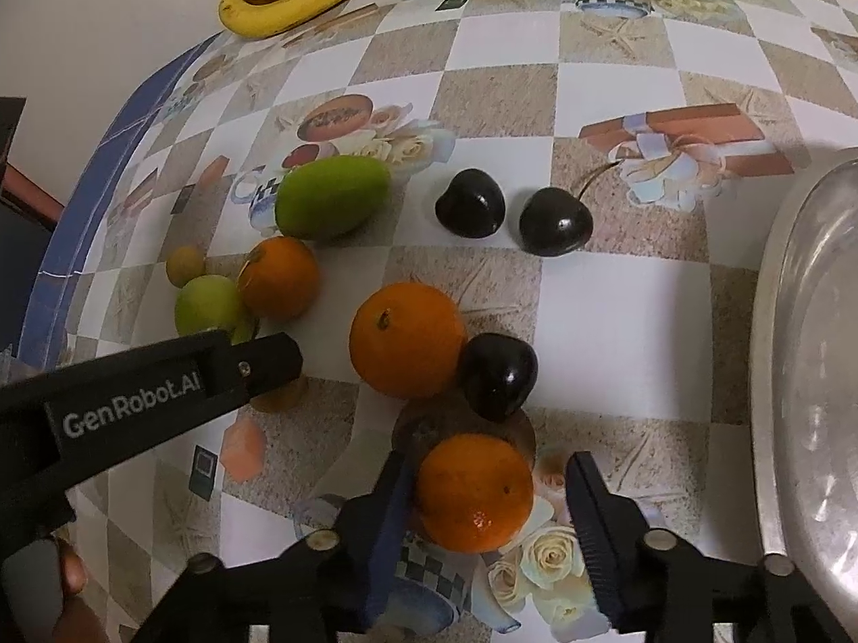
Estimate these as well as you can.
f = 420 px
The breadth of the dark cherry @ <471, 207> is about 2.5 centimetres.
